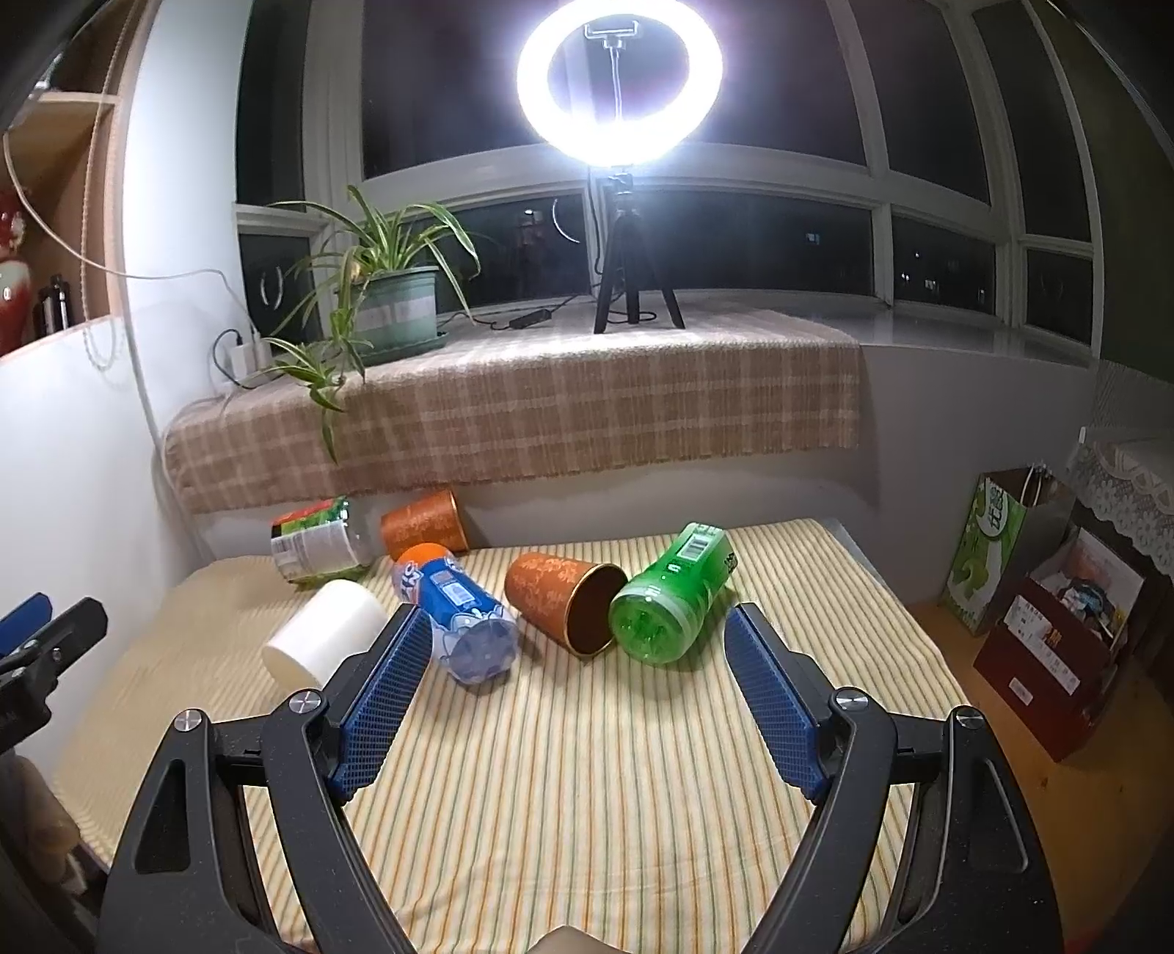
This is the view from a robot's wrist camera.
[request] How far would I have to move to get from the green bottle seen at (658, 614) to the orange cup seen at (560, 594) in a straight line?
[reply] Estimated: 6.9 centimetres.
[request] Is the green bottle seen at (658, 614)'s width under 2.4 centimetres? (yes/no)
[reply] No.
